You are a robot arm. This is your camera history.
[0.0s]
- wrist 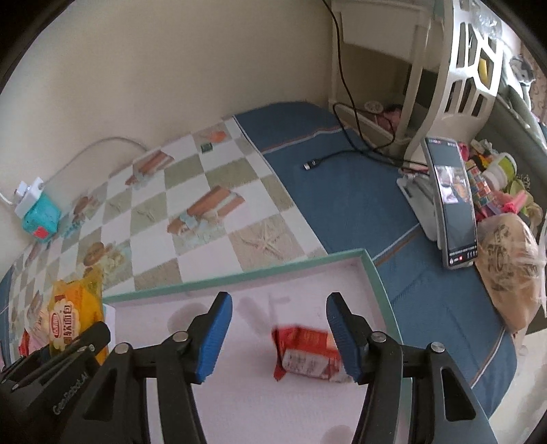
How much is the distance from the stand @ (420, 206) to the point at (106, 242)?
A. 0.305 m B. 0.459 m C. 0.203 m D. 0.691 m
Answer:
B.
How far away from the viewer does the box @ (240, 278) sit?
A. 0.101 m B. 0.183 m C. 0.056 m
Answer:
B.
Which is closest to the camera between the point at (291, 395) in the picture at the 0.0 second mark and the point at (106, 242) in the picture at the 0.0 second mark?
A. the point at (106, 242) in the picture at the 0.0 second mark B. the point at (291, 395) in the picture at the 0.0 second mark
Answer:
B.
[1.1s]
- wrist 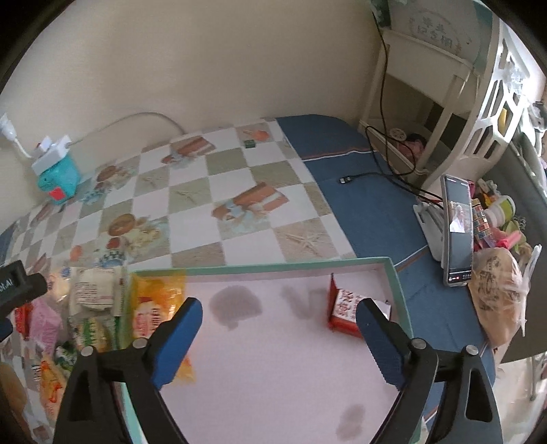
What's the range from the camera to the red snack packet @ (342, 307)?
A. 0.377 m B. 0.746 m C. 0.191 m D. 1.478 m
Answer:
C.
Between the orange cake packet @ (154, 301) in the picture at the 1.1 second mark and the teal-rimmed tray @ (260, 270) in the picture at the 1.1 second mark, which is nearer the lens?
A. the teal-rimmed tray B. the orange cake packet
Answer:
B.
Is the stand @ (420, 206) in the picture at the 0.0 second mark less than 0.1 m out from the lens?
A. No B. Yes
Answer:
A.
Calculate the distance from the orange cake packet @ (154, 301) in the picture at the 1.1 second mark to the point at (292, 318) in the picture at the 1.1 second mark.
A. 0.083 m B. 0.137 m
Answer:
B.
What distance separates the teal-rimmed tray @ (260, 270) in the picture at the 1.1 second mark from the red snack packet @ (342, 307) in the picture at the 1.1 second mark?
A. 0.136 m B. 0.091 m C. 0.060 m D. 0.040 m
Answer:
B.
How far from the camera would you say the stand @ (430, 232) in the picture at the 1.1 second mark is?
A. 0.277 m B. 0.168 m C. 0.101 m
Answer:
A.
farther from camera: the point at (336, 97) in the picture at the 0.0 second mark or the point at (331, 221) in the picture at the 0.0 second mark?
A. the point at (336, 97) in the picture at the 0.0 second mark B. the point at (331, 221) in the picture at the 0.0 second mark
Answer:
A.
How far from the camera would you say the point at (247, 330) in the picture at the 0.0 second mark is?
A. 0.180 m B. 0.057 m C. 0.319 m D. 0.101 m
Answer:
A.
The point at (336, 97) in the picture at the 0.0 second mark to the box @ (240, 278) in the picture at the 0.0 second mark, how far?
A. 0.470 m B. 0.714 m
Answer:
A.
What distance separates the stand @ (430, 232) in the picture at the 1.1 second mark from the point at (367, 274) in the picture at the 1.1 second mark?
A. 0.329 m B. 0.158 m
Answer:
B.
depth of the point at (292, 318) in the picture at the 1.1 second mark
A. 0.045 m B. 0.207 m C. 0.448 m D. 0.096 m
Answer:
B.
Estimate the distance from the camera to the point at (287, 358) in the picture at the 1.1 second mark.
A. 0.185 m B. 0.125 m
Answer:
A.
